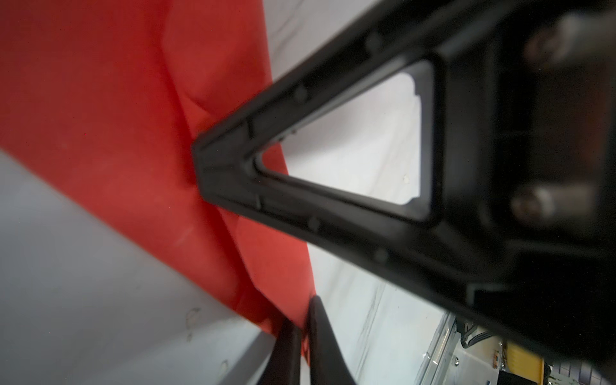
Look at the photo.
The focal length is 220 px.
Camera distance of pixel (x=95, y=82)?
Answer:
5.1 cm.
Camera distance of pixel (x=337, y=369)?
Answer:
5.9 cm.
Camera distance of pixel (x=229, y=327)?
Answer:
7.9 cm.
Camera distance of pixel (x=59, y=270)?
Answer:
5.0 cm.
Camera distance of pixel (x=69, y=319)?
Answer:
5.2 cm.
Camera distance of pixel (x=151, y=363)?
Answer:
6.3 cm.
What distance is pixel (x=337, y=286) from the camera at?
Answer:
11.9 cm.
